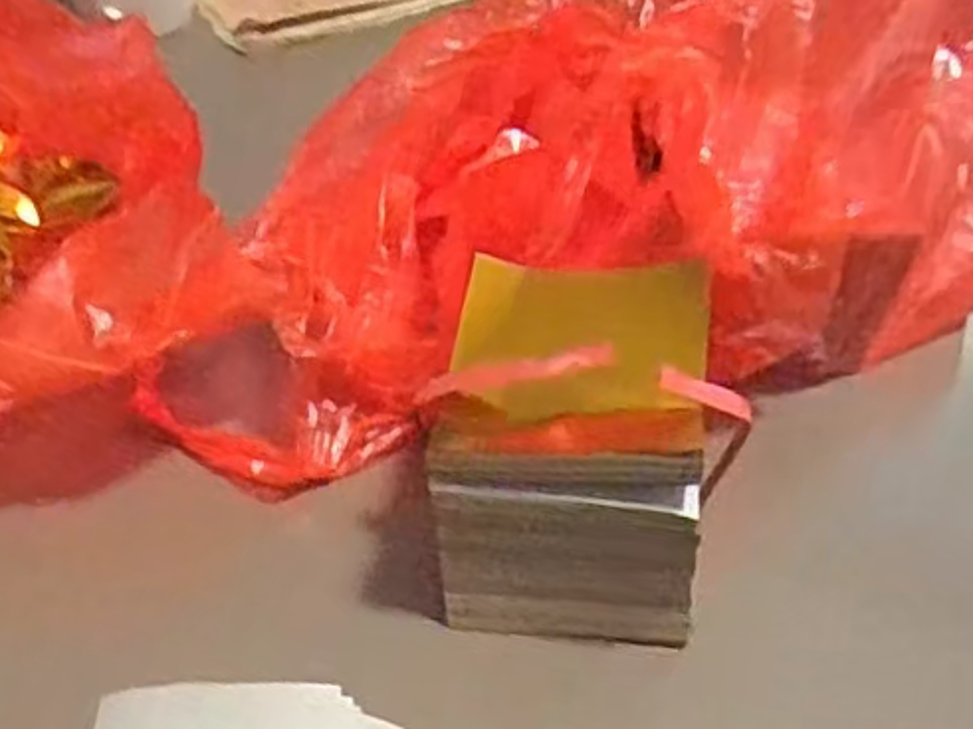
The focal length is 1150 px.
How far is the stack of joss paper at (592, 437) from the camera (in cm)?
42.6
